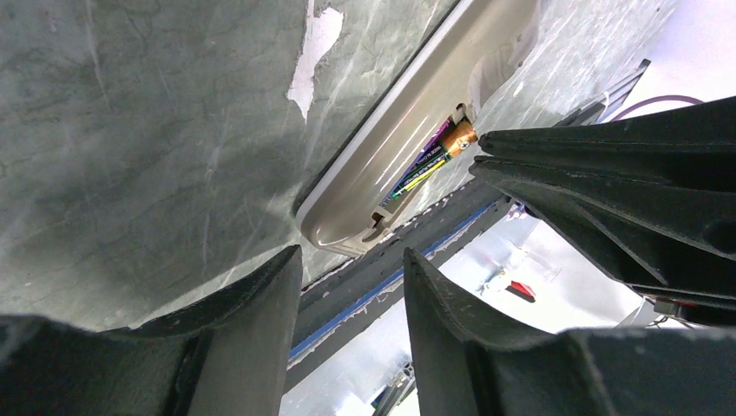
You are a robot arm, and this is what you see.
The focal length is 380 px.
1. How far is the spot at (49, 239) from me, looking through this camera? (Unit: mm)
85mm
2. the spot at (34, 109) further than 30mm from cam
yes
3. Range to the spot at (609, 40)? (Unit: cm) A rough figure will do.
33cm
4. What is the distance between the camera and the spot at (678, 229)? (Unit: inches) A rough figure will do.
4in
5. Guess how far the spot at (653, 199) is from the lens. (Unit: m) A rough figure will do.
0.11m
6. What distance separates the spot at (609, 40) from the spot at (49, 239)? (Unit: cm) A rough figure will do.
41cm
